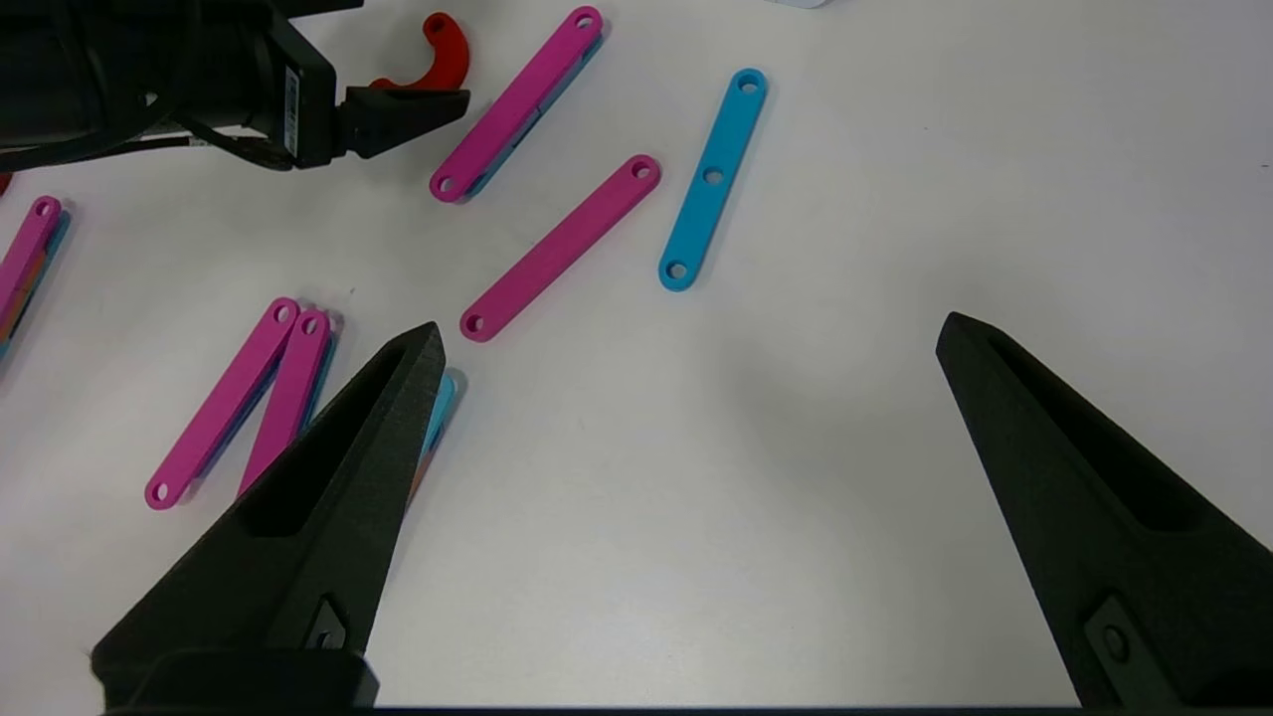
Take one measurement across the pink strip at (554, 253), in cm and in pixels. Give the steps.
Physical size ≈ 12.9 cm
Edges: (466, 336), (655, 161)
Apparent size = √((655 - 466)² + (336 - 161)²) = 258 px
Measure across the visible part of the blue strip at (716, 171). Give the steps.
Physical size ≈ 11.8 cm
Edges: (671, 289), (756, 70)
Apparent size = √((756 - 671)² + (289 - 70)²) = 235 px
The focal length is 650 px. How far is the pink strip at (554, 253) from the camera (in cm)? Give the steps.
Distance from the camera = focal length × physical size / apparent size = 650 × 12.9 / 258 = 32.5 cm
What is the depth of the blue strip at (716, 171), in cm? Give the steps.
Distance from the camera = focal length × physical size / apparent size = 650 × 11.8 / 235 = 32.6 cm
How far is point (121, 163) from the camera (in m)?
0.410
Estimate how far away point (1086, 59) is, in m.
0.292
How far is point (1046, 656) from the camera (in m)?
0.246
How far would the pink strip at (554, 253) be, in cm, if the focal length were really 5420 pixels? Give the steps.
Distance from the camera = focal length × physical size / apparent size = 5420 × 12.9 / 258 = 271.0 cm
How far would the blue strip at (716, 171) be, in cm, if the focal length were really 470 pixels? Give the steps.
Distance from the camera = focal length × physical size / apparent size = 470 × 11.8 / 235 = 23.6 cm
